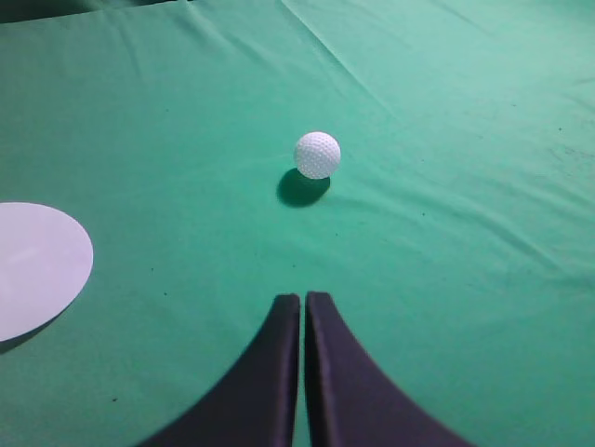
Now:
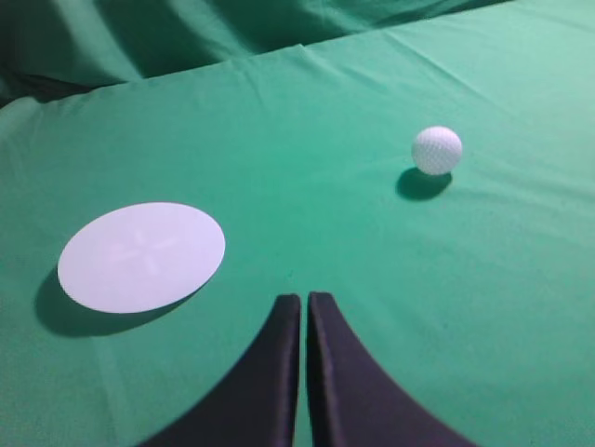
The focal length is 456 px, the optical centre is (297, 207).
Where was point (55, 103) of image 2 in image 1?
out of view
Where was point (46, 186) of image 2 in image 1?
out of view
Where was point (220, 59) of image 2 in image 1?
[92, 7]
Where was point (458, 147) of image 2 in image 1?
[337, 155]
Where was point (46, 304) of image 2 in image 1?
out of view
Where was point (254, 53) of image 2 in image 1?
[132, 4]
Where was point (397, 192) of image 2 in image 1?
[277, 196]
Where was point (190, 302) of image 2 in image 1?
[51, 328]
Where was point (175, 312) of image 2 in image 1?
[32, 341]
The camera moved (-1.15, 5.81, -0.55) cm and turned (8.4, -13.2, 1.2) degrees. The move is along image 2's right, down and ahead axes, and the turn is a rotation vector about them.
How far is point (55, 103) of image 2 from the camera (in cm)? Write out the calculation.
Same point in image 1: out of view, so can't triangulate
Depth by eye ≈ 62.7 cm
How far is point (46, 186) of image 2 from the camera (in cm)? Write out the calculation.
Same point in image 1: out of view, so can't triangulate
Depth by eye ≈ 45.4 cm
